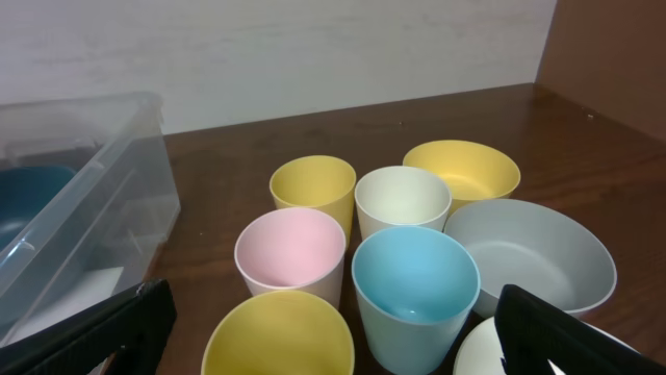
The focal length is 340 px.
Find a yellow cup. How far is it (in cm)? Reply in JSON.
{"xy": [281, 336], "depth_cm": 21.1}
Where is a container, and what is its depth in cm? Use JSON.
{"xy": [77, 255], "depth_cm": 22.7}
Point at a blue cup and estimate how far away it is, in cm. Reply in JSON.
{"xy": [414, 271], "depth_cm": 25.1}
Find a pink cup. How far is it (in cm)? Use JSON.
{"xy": [292, 243], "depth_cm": 27.5}
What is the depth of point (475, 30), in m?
0.60
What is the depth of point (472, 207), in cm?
31.0
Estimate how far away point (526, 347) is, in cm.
7.9
